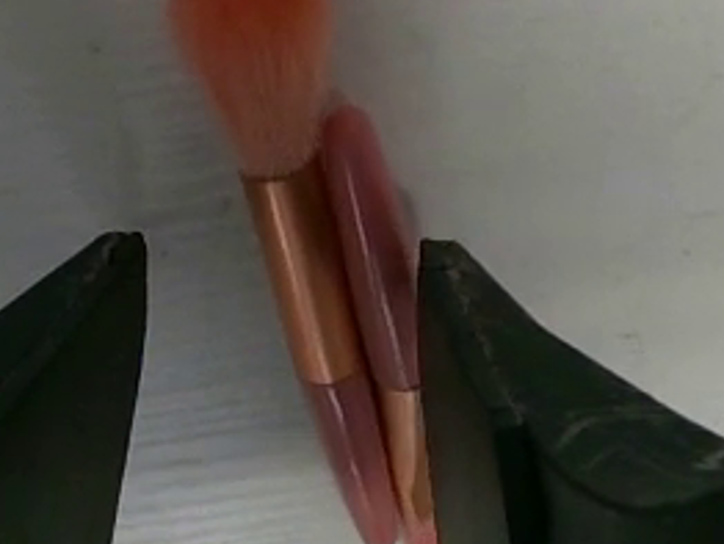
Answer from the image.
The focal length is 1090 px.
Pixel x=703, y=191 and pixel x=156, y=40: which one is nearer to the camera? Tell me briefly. Closer: pixel x=156, y=40
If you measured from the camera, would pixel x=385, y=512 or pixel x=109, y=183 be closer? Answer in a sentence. It's pixel x=109, y=183.
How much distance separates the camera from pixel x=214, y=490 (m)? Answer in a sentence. I'd say 0.190 metres.
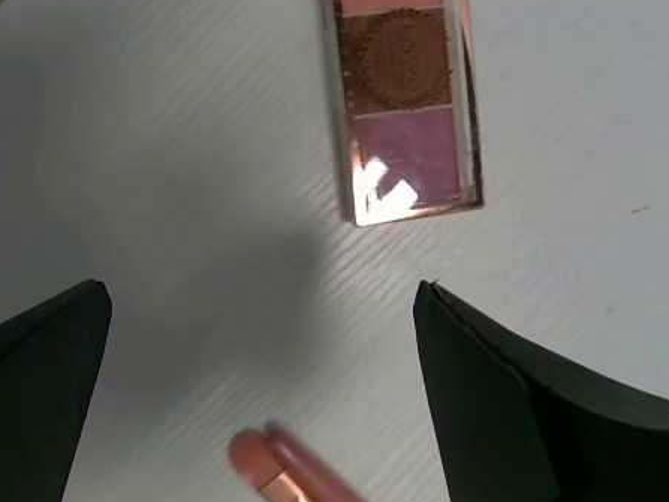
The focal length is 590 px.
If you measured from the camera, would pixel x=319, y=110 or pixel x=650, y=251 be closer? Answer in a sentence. It's pixel x=319, y=110.
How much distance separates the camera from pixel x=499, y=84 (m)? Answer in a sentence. I'd say 0.207 metres.
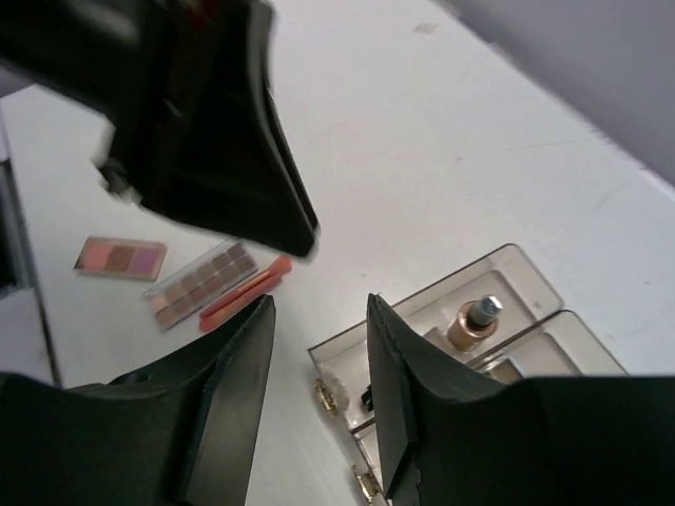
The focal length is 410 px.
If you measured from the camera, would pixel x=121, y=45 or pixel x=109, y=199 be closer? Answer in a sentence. It's pixel x=121, y=45.
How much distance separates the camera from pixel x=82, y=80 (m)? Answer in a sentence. I'd say 0.163 metres.
